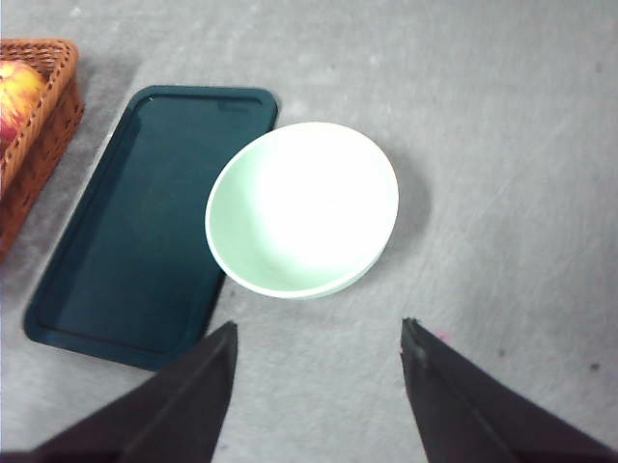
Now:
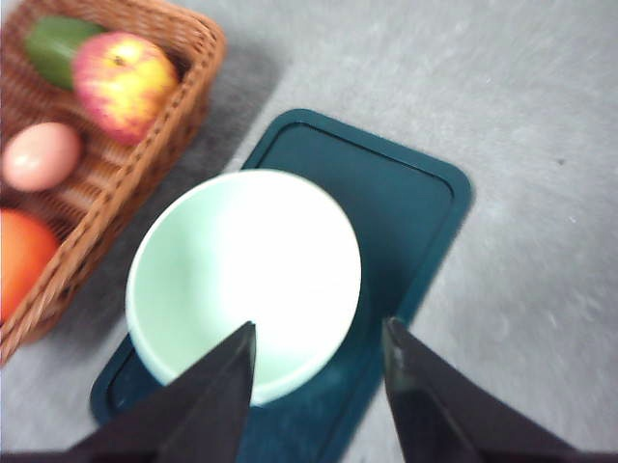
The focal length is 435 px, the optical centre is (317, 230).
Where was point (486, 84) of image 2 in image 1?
[277, 35]
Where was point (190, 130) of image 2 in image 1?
[69, 123]
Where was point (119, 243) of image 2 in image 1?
[29, 216]
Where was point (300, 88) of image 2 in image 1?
[149, 76]
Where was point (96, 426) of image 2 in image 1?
[30, 340]
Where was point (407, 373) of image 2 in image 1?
on the gripper
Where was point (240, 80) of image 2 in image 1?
[105, 84]
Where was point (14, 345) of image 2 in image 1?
out of view
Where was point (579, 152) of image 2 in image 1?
[344, 57]
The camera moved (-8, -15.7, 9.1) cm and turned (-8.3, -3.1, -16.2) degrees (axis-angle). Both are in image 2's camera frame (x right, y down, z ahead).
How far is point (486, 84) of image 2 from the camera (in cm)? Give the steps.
Same point in image 1: (277, 35)
Lens distortion: small
Without the rotation = (277, 35) rotated by (8.3, 3.1, 16.2) degrees = (368, -46)
Disparity in y = -46 - 84 = -130 px
Pixels from centre = -46 - 230 = -276 px
Depth = (focal length * move down - pixels from centre * move ahead) / disparity = (435 * (-15.7) - (-276) * 9.1) / (-130) = (-6829.5 - (-2511.6)) / (-130) = -4317.9 / (-130) = 33.2 cm
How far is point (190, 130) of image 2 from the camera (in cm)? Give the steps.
Same point in image 1: (69, 123)
Lens distortion: small
Without the rotation = (69, 123) rotated by (8.3, 3.1, 16.2) degrees = (135, -7)
Disparity in y = -7 - 130 = -137 px
Pixels from centre = -7 - 230 = -237 px
Depth = (focal length * move down - pixels from centre * move ahead) / disparity = (435 * (-15.7) - (-237) * 9.1) / (-137) = (-6829.5 - (-2156.7)) / (-137) = -4672.8 / (-137) = 34.1 cm
